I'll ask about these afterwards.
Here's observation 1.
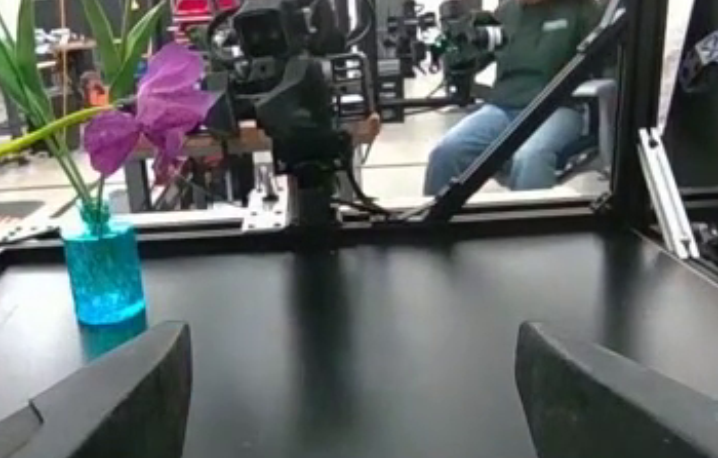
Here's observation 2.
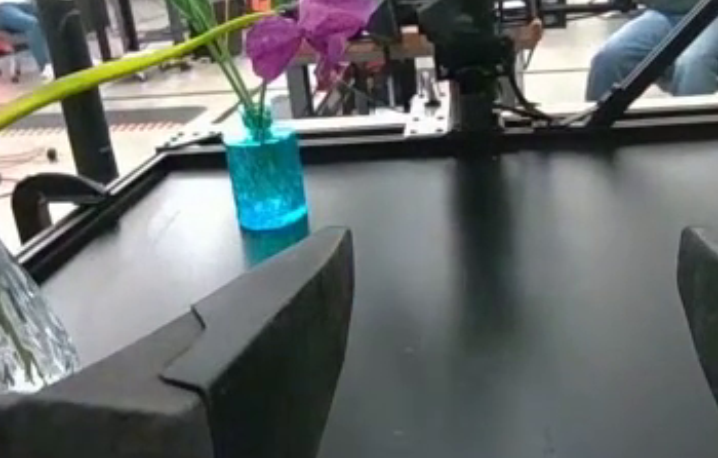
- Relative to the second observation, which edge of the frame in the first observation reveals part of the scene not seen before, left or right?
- right
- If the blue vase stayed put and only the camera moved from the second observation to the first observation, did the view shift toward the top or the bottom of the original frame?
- the top
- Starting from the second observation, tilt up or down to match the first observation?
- up
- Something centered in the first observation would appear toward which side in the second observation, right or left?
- right
